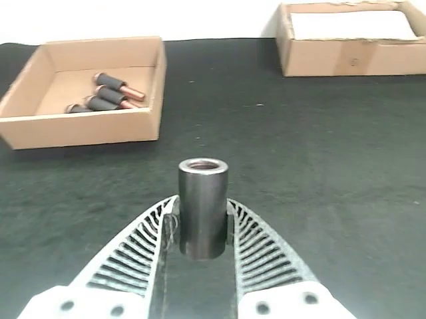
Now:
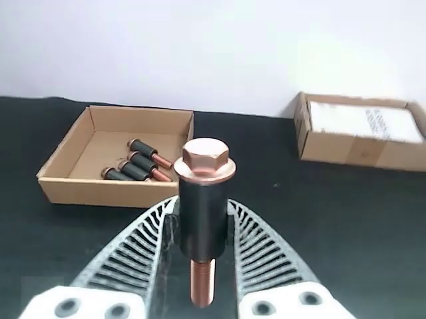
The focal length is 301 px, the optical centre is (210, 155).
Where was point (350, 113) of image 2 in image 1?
[336, 20]
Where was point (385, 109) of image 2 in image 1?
[375, 12]
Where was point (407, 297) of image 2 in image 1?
[407, 197]
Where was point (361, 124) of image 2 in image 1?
[349, 29]
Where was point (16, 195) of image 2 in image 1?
out of view
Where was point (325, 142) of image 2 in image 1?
[311, 52]
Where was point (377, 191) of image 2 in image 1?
[370, 99]
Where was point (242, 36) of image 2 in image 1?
out of view
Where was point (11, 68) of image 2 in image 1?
out of view
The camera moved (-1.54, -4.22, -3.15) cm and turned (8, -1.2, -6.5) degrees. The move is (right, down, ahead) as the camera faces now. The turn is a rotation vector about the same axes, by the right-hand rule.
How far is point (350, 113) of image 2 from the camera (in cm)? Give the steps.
In image 1: (336, 20)
Lens distortion: small
With the camera's turn undone = (336, 20) rotated by (-8, 1.2, 6.5) degrees = (349, 81)
Disparity in y = 81 - 113 = -32 px
Pixels from centre = 81 - 155 = -74 px
Depth = (focal length * move down - pixels from centre * move ahead) / disparity = (301 * (-4.22) - (-74) * (-3.15)) / (-32) = (-1270.22 - 233.1) / (-32) = -1503.32 / (-32) = 47.0 cm
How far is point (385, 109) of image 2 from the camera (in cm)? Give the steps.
In image 1: (375, 12)
Lens distortion: small
With the camera's turn undone = (375, 12) rotated by (-8, 1.2, 6.5) degrees = (387, 78)
Disparity in y = 78 - 109 = -31 px
Pixels from centre = 78 - 155 = -77 px
Depth = (focal length * move down - pixels from centre * move ahead) / disparity = (301 * (-4.22) - (-77) * (-3.15)) / (-31) = (-1270.22 - 242.55) / (-31) = -1512.77 / (-31) = 48.8 cm
